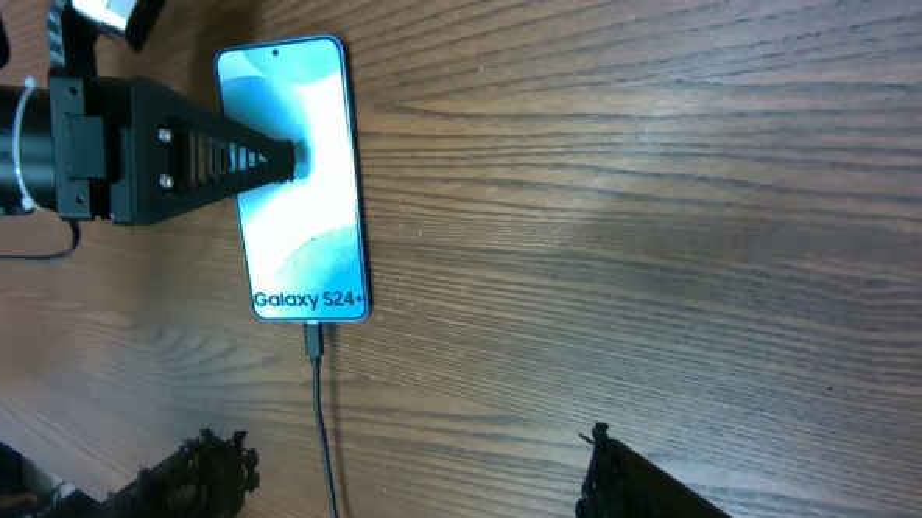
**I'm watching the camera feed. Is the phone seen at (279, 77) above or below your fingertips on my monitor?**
Above.

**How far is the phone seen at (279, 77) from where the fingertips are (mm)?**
247 mm.

